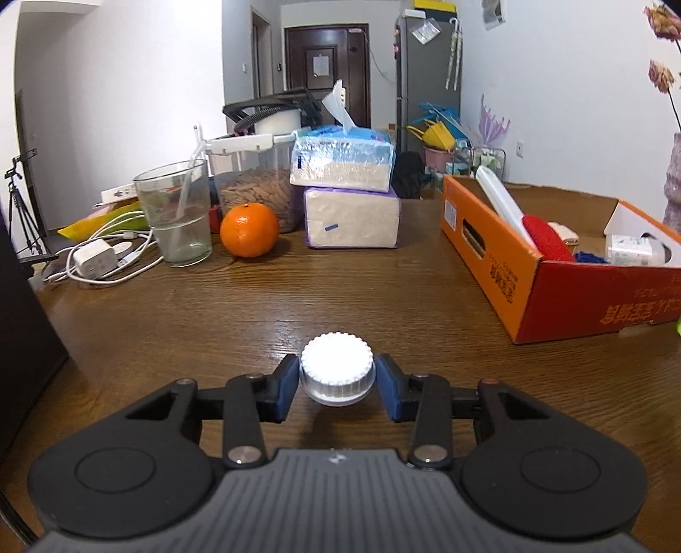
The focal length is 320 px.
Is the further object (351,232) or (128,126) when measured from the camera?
(128,126)

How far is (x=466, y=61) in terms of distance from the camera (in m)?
2.095

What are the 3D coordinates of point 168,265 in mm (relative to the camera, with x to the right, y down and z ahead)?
(-199, -21, 332)

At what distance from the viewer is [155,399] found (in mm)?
79

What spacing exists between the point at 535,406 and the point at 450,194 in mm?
303

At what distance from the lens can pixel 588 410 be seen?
0.494 ft

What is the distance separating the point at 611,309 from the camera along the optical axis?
0.188m

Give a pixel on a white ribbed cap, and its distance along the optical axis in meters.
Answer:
(337,366), 0.142 meters

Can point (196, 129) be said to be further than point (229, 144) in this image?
Yes

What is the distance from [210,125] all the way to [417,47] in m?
1.928

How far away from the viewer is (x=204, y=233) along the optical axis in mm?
333

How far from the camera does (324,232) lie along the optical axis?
339 mm

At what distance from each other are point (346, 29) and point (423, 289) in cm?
472.5

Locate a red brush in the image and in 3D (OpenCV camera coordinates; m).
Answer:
(545, 238), at (0.194, -0.042, 0.253)

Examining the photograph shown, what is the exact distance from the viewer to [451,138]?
7.207ft

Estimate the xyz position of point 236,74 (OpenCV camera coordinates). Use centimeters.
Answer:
(-90.9, -185.6, 227.3)

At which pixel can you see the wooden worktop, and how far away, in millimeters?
(298,298), 274 millimeters

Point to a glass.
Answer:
(179, 213)

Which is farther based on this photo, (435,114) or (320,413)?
(435,114)

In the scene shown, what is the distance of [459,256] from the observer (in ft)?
1.092

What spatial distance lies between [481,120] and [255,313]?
97.57 inches

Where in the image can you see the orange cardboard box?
[481, 238]
